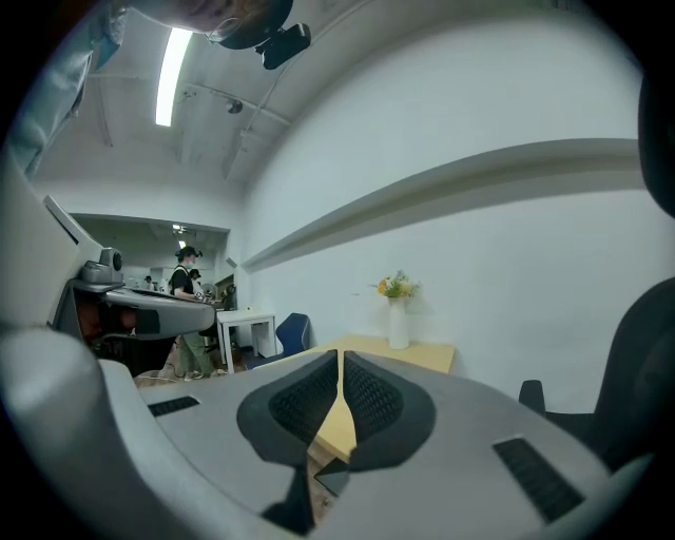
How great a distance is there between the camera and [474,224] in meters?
0.595

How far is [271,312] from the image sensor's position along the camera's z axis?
1929mm

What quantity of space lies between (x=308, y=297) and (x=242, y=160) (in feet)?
9.530

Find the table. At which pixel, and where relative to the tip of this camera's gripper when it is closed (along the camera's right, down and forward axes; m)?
(418, 357), offset (0.342, 0.321, 0.494)

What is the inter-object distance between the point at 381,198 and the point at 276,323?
1.783m

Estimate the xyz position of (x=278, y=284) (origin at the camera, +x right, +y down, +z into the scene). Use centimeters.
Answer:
(-73.7, 15.9, 181.7)

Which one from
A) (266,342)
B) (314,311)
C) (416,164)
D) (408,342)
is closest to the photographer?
(416,164)

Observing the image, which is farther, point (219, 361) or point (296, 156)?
point (219, 361)

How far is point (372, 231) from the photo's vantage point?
977 mm

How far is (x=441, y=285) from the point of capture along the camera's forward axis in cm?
69.6

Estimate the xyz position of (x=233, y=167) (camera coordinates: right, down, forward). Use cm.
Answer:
(-207.9, -201.3, 241.2)

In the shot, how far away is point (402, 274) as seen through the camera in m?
0.833

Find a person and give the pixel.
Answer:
[181,280]

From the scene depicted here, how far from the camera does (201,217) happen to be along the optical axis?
221.6cm

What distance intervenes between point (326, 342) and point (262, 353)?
1.642m

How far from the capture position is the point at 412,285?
79.3cm

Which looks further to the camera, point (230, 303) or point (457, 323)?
point (230, 303)

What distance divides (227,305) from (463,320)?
11.123 feet

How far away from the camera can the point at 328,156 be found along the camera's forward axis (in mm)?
1011
